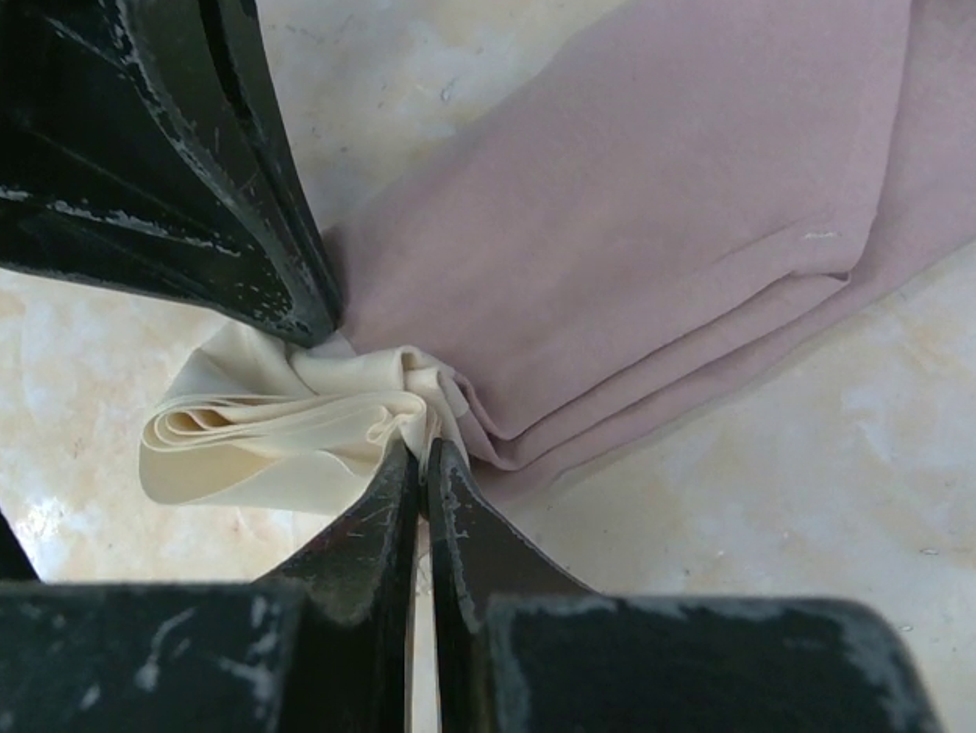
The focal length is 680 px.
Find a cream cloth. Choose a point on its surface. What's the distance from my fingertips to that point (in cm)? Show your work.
Where the fingertips would meet: pixel (427, 456), depth ≈ 14.9 cm
Cream cloth: pixel (277, 421), depth ≈ 14.2 cm
Ahead = object depth - fingertip depth = 14.2 - 14.9 = -0.7 cm
Right of the fingertips ≈ -3.2 cm
Down from the fingertips ≈ -0.8 cm
Total distance = √(ahead² + right² + down²) = √((-0.7)² + (-3.2)² + (-0.8)²) = 3.4 cm
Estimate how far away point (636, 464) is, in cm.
16.1
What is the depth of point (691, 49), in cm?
16.3
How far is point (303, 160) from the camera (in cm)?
19.2
